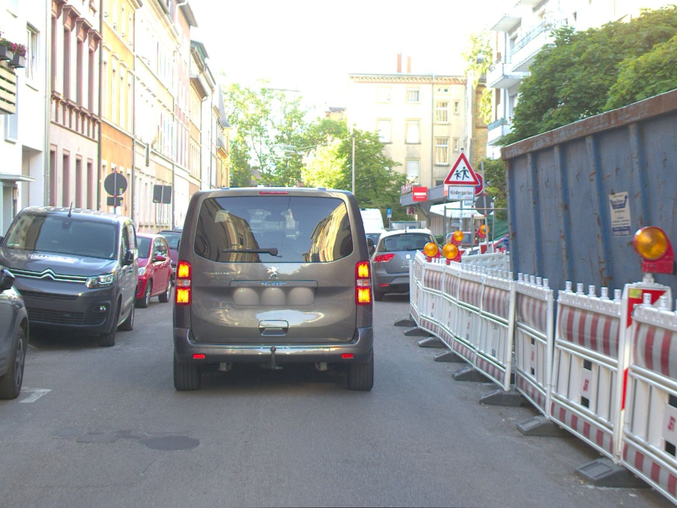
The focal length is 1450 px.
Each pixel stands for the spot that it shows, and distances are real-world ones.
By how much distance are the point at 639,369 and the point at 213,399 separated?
16.2ft

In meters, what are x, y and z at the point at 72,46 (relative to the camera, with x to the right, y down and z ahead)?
(-7.09, -5.49, 38.69)

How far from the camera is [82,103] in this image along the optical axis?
131 feet

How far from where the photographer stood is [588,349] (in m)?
10.3

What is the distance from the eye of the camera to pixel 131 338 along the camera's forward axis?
2046 centimetres

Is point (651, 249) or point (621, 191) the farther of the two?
point (621, 191)

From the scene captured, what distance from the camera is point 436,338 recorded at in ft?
68.7

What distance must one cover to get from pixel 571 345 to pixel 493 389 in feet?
11.4

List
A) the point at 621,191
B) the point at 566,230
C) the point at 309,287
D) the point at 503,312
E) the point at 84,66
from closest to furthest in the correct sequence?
the point at 621,191
the point at 566,230
the point at 309,287
the point at 503,312
the point at 84,66

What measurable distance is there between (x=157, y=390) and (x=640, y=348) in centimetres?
602

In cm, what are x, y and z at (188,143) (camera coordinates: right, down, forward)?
(-799, -585, 7713)

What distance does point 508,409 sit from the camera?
12.6 metres

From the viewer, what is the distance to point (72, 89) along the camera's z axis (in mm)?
38815

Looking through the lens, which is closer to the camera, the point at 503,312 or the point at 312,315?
the point at 312,315

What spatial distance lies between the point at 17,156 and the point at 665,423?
2497 cm

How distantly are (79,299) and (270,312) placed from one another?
695cm

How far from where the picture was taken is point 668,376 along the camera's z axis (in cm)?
819

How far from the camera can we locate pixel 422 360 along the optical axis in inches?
673

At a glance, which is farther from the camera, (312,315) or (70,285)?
(70,285)

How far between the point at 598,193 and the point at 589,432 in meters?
1.82

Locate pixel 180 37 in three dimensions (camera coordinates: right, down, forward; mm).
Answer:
(-7911, -10714, 72409)

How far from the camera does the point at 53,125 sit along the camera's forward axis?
117 feet

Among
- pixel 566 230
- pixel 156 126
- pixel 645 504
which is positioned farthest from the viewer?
pixel 156 126
